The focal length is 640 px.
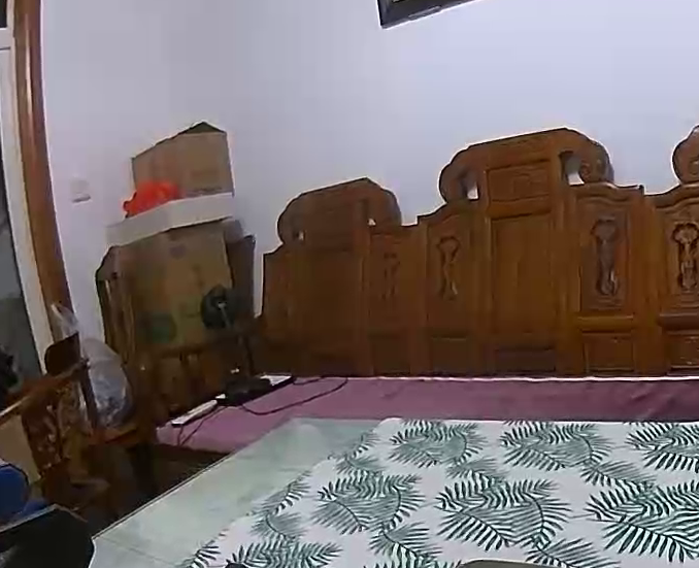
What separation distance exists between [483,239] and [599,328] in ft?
1.455

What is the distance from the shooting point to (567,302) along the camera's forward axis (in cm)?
164.3

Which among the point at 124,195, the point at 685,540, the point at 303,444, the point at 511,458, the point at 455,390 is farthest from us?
the point at 124,195

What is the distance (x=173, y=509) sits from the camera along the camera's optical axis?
3.267 ft

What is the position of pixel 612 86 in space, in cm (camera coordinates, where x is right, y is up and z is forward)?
(67.9, 56.6, 157.8)

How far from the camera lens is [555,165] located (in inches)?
66.34

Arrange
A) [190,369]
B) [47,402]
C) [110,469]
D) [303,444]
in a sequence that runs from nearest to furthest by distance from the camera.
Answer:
[303,444] → [47,402] → [110,469] → [190,369]

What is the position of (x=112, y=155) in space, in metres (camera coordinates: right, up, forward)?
(-1.031, 0.567, 2.559)

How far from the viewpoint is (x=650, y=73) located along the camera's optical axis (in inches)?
59.33

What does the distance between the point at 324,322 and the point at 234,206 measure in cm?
71.5

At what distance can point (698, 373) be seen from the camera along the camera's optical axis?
4.546 ft

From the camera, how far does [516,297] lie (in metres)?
1.745

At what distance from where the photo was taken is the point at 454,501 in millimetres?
798

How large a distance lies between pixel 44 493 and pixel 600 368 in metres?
1.437

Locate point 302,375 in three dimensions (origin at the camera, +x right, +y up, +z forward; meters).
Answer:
(-0.170, -0.319, 2.251)

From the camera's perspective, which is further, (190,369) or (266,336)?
(266,336)

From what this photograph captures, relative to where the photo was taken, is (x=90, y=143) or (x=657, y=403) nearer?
(x=657, y=403)

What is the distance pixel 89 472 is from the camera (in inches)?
57.53

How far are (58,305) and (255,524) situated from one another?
181.1 cm

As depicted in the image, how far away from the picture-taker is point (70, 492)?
54.42 inches

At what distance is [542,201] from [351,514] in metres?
1.164

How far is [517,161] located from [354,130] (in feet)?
2.076

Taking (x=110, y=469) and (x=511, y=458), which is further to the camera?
(x=110, y=469)
